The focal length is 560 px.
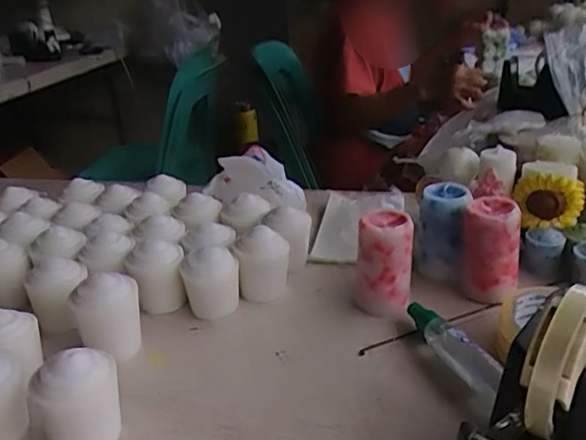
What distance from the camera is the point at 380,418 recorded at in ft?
1.407

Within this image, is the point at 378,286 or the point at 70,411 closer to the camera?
the point at 70,411

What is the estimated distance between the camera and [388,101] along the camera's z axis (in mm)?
1328

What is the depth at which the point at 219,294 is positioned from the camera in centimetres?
54.4

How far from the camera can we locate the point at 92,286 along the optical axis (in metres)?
0.480

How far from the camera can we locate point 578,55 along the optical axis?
0.615 meters

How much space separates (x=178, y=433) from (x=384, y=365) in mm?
181

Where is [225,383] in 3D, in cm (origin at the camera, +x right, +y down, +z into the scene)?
(-5.6, 13.7, 46.4)

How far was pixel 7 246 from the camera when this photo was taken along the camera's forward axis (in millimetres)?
584

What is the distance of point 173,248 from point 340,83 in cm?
85.3

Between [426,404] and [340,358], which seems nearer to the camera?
[426,404]

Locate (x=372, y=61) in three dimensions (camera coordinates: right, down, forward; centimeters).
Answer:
(17.7, -35.3, 124.3)

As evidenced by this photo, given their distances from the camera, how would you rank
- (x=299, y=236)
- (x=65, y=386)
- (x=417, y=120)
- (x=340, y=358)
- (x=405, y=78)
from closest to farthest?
(x=65, y=386) → (x=340, y=358) → (x=299, y=236) → (x=405, y=78) → (x=417, y=120)

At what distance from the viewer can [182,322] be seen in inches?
21.78

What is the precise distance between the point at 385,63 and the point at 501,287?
33.83 inches

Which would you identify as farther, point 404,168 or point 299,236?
point 404,168

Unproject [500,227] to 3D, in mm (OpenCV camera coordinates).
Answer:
(192, 7, 514)

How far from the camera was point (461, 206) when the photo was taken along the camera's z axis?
55.7 centimetres

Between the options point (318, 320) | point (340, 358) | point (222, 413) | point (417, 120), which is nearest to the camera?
point (222, 413)

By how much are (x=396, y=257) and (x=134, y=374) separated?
0.256 m

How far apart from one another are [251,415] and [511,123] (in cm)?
80.6

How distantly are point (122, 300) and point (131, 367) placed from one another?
59mm

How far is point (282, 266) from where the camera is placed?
1.887 ft
